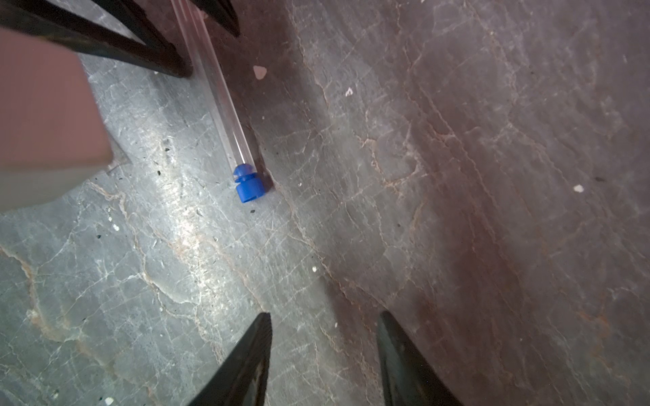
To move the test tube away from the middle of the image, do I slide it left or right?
left
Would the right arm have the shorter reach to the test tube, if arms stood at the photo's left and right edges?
no
